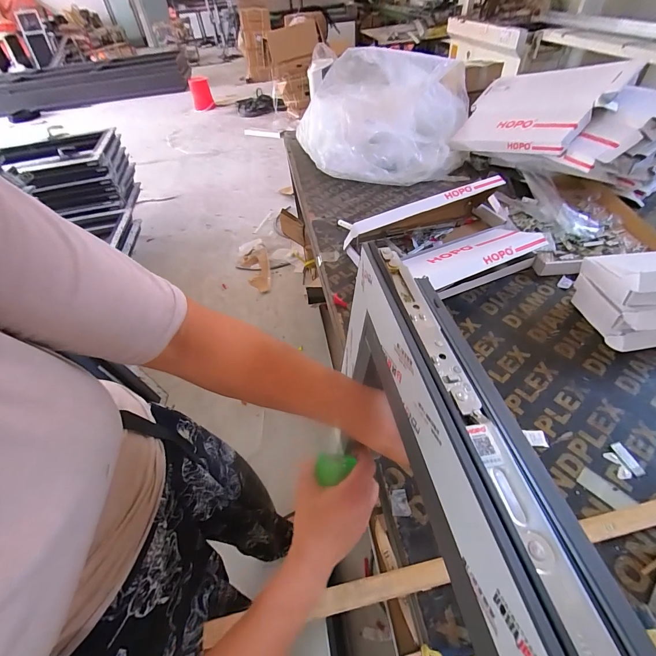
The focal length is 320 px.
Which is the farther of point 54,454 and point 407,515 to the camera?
point 407,515

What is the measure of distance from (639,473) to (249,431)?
133.5 cm

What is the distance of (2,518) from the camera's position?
17.3 cm

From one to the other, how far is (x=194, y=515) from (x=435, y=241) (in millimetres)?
808

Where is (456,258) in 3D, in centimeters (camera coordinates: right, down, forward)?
(29.1, -15.6, 73.5)

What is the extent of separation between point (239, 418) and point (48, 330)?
1.406m

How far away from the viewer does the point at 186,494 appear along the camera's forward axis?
453 mm

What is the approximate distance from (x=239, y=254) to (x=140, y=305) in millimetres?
2234

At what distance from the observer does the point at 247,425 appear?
1.514 metres

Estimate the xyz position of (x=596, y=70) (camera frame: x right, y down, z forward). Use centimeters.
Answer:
(76.8, -73.5, 92.8)

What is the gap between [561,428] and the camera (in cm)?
52.7

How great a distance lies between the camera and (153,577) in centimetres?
36.1

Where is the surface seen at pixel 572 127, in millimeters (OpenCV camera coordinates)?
(674, -552, 895)

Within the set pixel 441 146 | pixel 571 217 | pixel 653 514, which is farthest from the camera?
pixel 441 146

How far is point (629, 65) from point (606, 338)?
79.7 centimetres

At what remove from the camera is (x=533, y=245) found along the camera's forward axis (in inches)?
28.22

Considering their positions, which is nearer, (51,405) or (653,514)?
(51,405)

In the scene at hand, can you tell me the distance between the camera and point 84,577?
0.910ft

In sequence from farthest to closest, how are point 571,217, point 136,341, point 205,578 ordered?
point 571,217 → point 205,578 → point 136,341

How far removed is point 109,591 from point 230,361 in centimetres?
24.3

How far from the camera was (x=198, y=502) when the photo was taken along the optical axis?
19.66 inches

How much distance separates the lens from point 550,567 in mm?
134
